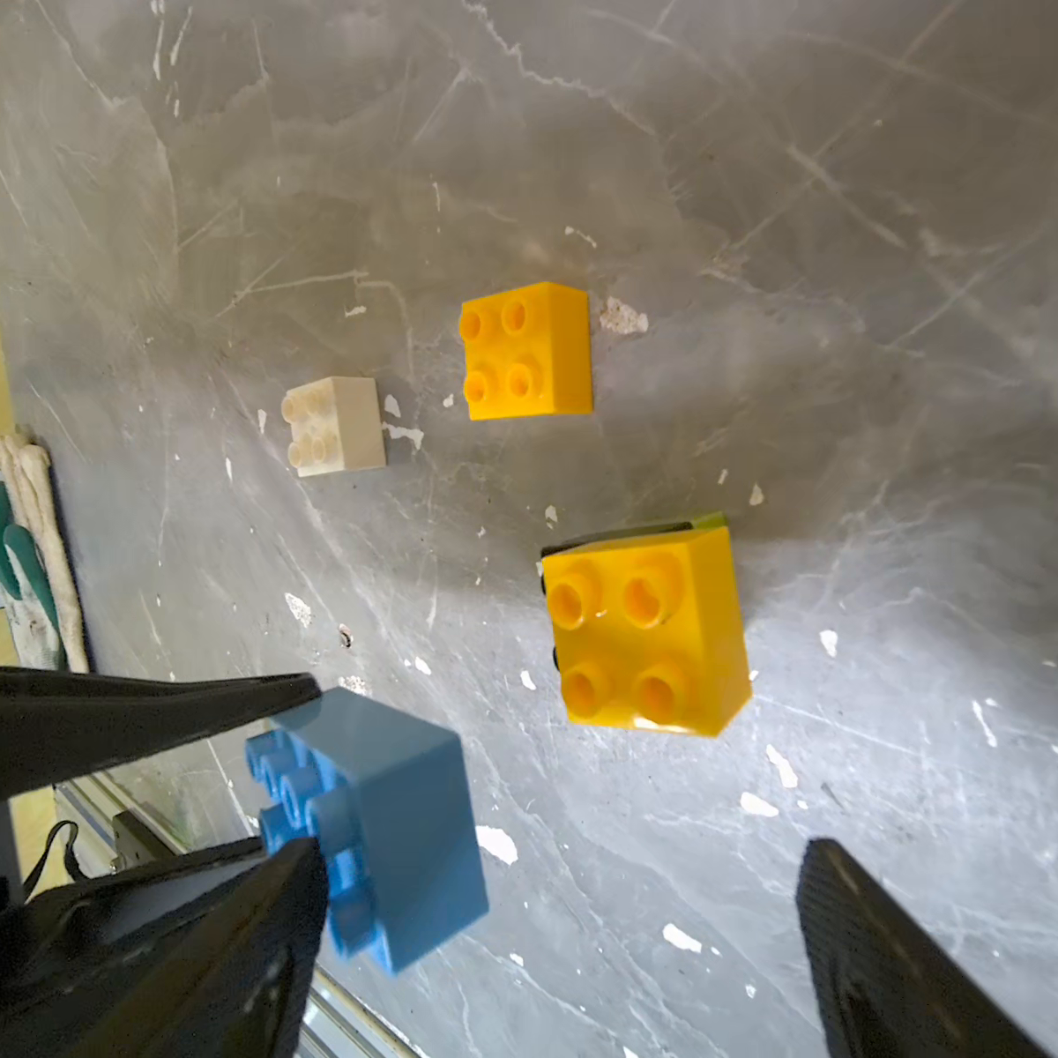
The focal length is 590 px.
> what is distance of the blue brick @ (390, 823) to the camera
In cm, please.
Roughly 9.5 centimetres.
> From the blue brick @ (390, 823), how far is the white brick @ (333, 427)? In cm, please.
~15.7 centimetres
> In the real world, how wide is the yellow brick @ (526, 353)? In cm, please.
I'd put it at 3.6 centimetres.
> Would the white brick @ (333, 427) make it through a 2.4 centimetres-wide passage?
No.
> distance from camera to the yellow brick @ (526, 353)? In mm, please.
The camera is 162 millimetres from the yellow brick @ (526, 353).
